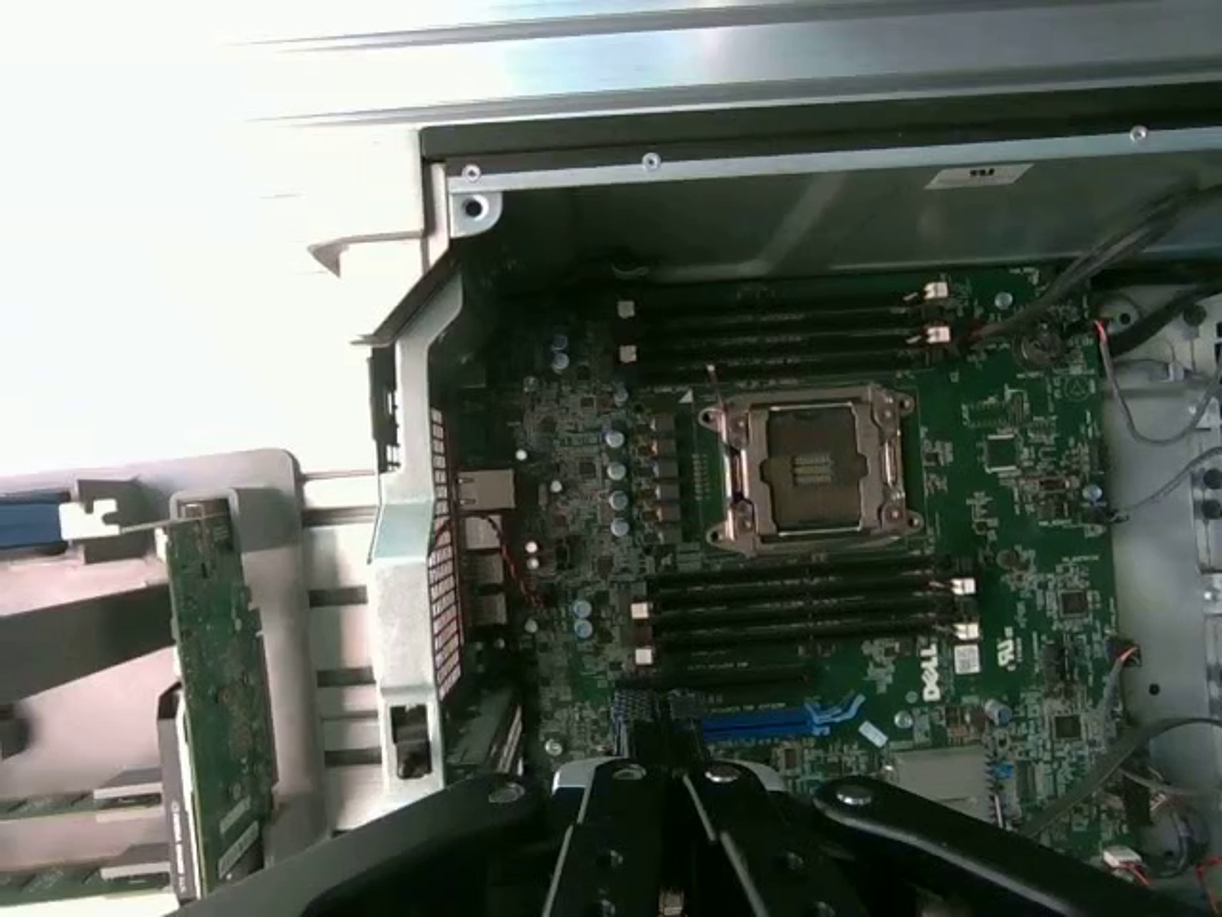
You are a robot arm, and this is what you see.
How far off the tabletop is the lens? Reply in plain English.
The camera is 36.6 centimetres above the tabletop.
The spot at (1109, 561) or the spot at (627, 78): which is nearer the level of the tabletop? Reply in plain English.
The one that's lower is the spot at (1109, 561).
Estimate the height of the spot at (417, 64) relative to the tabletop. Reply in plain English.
Relative to the tabletop, the height of the spot at (417, 64) is 16.7 centimetres.
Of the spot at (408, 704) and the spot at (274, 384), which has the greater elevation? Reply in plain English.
The one that's higher is the spot at (408, 704).
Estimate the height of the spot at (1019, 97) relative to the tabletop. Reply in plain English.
Measured up from the tabletop, the spot at (1019, 97) is at 14.8 centimetres.
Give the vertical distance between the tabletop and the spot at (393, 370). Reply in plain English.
Measured up from the tabletop, the spot at (393, 370) is at 14.7 centimetres.
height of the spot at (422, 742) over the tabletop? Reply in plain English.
The spot at (422, 742) is 16.3 centimetres above the tabletop.
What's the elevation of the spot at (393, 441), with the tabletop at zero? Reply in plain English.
Measured up from the tabletop, the spot at (393, 441) is at 14.6 centimetres.
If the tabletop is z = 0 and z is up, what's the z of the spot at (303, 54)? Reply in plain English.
Relative to the tabletop, the height of the spot at (303, 54) is 16.7 centimetres.
